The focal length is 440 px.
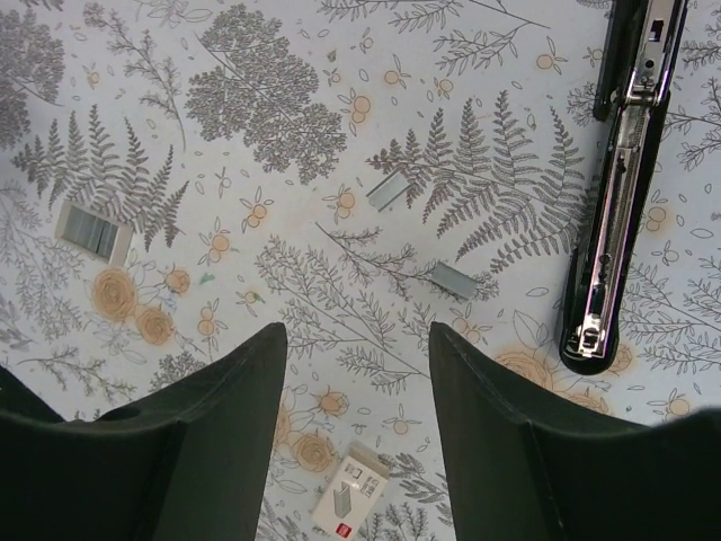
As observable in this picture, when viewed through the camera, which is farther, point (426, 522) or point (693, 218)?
point (426, 522)

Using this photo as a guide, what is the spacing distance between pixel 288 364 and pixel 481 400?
0.231 m

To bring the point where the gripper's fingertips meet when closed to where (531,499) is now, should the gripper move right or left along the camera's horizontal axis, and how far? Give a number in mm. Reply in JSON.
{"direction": "right", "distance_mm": 25}

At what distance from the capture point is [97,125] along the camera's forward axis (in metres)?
0.322

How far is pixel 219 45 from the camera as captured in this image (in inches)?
11.61

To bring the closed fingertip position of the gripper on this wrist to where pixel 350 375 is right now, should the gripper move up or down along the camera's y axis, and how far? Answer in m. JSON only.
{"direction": "down", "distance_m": 0.047}

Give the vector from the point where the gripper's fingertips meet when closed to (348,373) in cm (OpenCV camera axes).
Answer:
(-0.7, 4.5, 14.2)

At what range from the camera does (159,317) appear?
322 millimetres

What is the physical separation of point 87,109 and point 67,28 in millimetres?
61

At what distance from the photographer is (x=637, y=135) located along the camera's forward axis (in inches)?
8.61

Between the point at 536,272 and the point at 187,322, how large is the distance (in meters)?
0.238

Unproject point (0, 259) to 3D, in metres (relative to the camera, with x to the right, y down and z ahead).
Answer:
(-0.290, -0.013, 0.353)

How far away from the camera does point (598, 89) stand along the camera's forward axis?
9.52 inches

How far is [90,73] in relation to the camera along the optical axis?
1.050 ft

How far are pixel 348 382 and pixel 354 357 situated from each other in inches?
0.68

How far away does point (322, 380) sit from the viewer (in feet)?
0.971

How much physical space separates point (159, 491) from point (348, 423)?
0.247m

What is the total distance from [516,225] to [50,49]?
1.176 ft

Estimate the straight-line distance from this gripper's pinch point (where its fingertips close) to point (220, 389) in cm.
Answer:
6.7

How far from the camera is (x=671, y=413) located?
0.814ft

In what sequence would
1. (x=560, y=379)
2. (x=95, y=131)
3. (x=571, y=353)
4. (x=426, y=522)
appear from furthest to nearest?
(x=95, y=131) → (x=426, y=522) → (x=560, y=379) → (x=571, y=353)

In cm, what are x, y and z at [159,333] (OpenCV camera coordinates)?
(-14.8, 4.2, 32.3)

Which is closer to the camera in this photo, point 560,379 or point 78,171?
point 560,379

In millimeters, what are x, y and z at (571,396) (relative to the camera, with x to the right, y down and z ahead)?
(125, 71, 260)

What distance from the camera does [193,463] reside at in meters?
0.068

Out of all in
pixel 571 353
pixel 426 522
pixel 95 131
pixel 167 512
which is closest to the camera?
pixel 167 512
